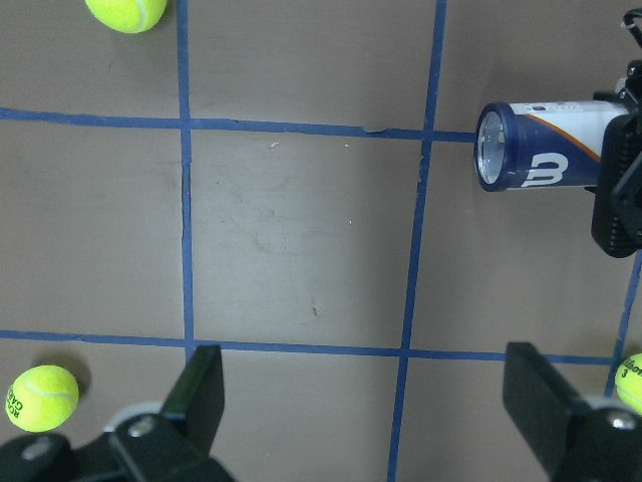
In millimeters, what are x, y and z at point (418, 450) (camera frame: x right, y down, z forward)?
(105, 247, 549)

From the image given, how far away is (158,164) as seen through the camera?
0.463 meters

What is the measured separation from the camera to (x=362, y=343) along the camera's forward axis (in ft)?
1.687

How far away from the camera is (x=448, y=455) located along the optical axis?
55.2 centimetres

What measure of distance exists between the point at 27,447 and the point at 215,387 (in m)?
0.051

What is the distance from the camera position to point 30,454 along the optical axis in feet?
0.294

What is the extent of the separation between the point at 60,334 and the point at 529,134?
505 mm

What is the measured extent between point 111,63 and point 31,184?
5.74 inches

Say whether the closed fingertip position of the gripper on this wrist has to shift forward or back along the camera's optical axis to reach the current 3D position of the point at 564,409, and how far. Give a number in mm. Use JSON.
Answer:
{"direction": "back", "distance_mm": 52}

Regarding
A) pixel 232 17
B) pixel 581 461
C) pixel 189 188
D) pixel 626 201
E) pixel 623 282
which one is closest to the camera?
pixel 581 461

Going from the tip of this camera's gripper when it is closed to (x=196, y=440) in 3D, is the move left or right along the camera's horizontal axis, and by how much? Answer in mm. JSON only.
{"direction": "left", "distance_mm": 44}

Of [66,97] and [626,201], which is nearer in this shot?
[626,201]

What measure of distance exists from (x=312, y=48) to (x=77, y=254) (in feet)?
1.033

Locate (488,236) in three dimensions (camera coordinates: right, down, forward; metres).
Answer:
(0.165, -0.003, 0.486)

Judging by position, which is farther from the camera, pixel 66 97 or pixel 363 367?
pixel 363 367

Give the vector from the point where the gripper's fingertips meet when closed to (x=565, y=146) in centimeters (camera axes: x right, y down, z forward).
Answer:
(17.9, -11.4, 21.8)

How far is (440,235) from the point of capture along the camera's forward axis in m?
0.485

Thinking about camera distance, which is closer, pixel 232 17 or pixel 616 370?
pixel 232 17

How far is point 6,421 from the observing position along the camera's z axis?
533mm

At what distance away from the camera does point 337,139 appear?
46.0cm

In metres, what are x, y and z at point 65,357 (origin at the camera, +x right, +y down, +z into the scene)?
(-0.288, 0.130, 0.512)

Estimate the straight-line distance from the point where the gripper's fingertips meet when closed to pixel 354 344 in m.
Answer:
0.364

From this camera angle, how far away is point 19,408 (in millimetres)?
458

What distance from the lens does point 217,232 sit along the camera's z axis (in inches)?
18.92

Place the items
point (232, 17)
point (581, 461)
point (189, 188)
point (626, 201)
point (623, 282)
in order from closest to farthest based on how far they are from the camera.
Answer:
point (581, 461)
point (626, 201)
point (232, 17)
point (189, 188)
point (623, 282)

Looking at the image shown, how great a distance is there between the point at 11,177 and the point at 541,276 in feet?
1.807

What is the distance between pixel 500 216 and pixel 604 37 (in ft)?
0.627
